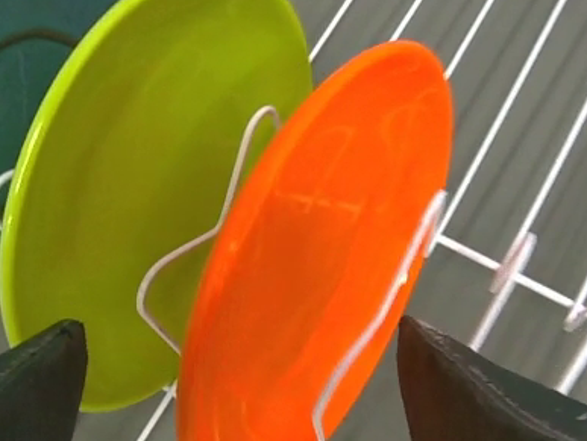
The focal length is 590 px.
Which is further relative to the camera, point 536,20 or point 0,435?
point 536,20

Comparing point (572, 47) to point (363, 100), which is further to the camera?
point (572, 47)

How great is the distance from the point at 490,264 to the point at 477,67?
98 millimetres

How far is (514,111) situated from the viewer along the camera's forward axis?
29.2 centimetres

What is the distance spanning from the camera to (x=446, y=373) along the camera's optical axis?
11.3 cm

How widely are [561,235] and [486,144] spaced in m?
0.052

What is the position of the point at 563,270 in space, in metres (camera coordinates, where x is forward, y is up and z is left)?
(0.268, -0.022, -0.117)

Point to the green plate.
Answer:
(129, 150)

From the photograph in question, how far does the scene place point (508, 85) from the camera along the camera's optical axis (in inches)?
11.66

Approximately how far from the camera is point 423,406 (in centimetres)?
12.7

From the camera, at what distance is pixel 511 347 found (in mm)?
257

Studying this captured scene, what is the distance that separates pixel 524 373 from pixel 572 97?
133 mm

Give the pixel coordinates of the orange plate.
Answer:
[326, 241]

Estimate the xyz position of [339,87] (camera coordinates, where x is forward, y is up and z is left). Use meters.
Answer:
(0.143, 0.031, -0.010)

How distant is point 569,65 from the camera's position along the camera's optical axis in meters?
0.300

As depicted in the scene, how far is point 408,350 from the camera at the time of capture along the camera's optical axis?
14.0 cm

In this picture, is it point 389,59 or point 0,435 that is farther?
point 389,59

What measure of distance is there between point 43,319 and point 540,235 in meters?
0.213

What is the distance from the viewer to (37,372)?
0.110m
